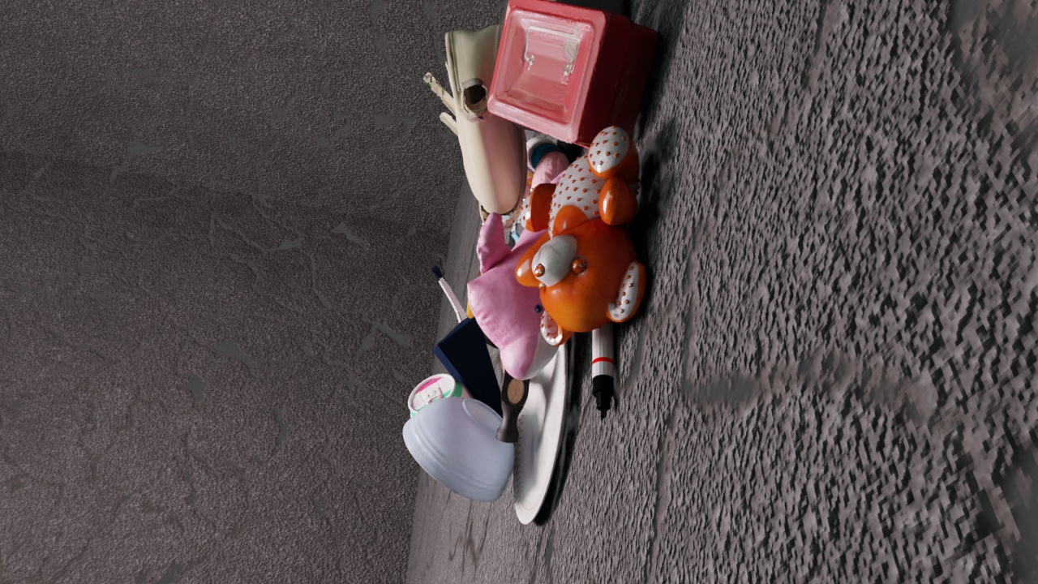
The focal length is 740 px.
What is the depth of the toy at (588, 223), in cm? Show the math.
Edge pixels: (606, 127), (616, 323)
Physical size: about 17.5 cm
Apparent size = sqrt((616 - 606)^2 + (323 - 127)^2) = 196 px
Distance = focal length * physical size / apparent size = 740 * 17.5 / 196 = 66.1 cm
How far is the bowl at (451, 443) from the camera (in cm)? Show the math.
Edge pixels: (407, 447), (514, 448)
Physical size: about 13.5 cm
Apparent size = sqrt((514 - 407)^2 + (448 - 447)^2) = 107 px
Distance = focal length * physical size / apparent size = 740 * 13.5 / 107 = 93.4 cm
